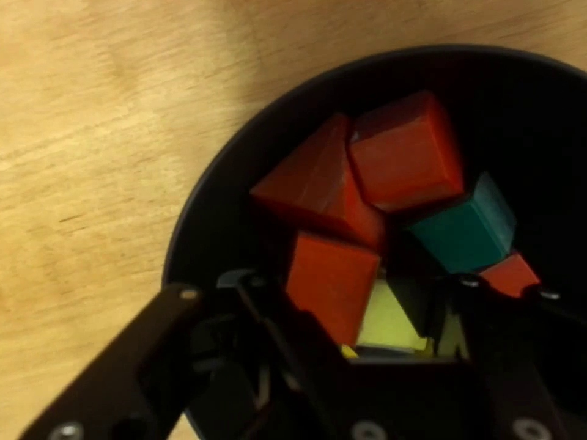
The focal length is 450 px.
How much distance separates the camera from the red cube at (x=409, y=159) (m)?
~0.146 metres

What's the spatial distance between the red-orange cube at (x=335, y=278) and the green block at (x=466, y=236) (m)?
~0.047 metres

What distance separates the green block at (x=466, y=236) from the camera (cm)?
~15.5 centimetres

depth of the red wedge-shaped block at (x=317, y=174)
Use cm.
~15.1 centimetres

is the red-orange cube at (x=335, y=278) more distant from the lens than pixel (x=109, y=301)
no

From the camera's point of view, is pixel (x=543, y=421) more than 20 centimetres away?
no

